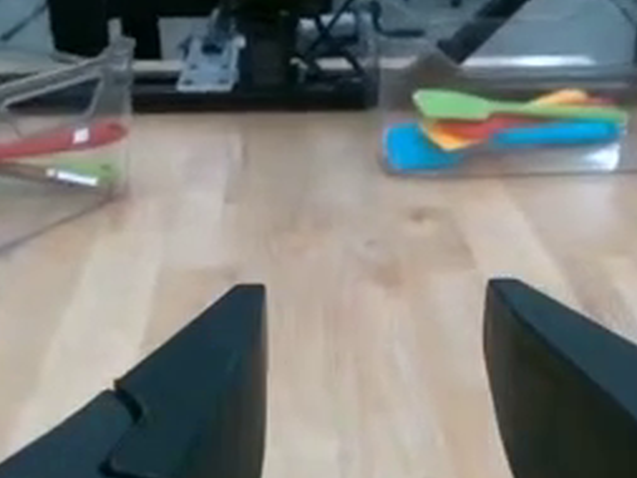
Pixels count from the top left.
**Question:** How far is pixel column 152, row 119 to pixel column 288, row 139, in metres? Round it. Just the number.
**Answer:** 0.13

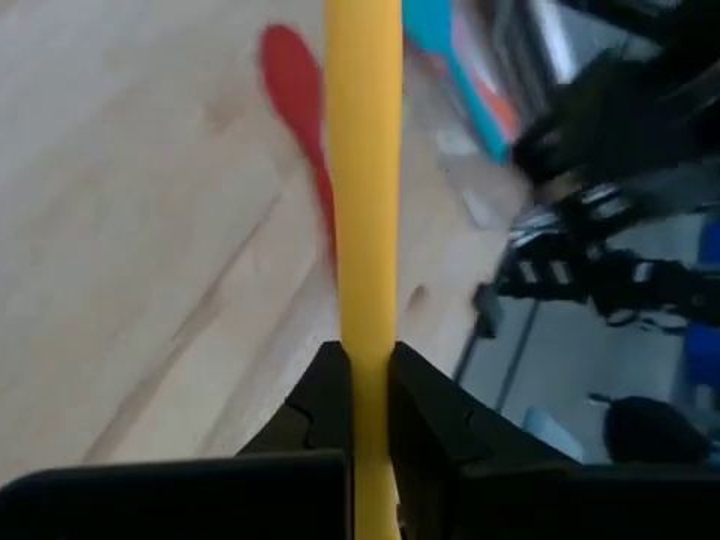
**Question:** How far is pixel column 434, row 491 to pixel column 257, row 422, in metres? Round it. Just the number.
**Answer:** 0.22

